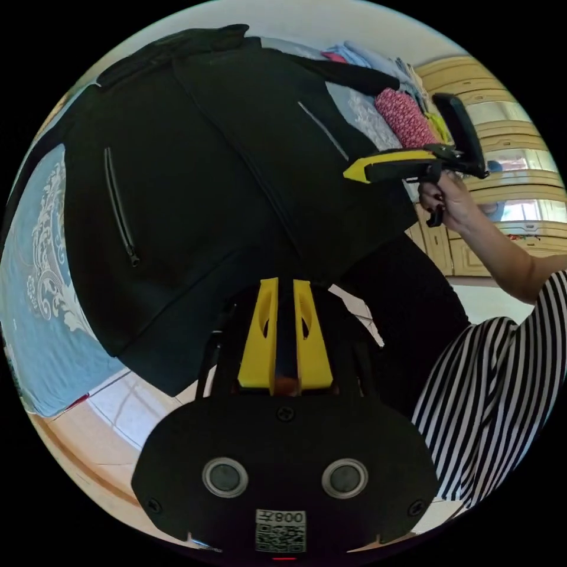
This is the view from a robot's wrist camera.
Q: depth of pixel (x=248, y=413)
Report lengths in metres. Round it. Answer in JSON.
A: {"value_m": 0.05}
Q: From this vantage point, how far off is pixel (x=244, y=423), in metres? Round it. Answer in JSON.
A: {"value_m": 0.04}
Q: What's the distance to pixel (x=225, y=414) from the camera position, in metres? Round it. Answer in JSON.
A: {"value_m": 0.05}
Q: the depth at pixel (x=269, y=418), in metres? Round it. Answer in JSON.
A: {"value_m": 0.05}
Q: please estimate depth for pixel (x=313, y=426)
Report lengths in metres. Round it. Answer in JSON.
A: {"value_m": 0.04}
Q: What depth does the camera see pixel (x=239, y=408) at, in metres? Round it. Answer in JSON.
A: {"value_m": 0.05}
